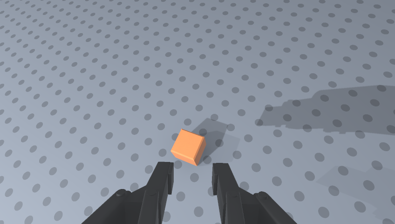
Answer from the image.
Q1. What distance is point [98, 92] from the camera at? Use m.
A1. 0.289

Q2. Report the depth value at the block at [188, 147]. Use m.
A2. 0.208

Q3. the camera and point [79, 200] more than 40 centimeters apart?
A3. No

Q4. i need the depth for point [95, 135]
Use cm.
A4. 25.8

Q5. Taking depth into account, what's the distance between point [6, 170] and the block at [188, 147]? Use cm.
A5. 23.1

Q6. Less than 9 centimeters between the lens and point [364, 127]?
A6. No

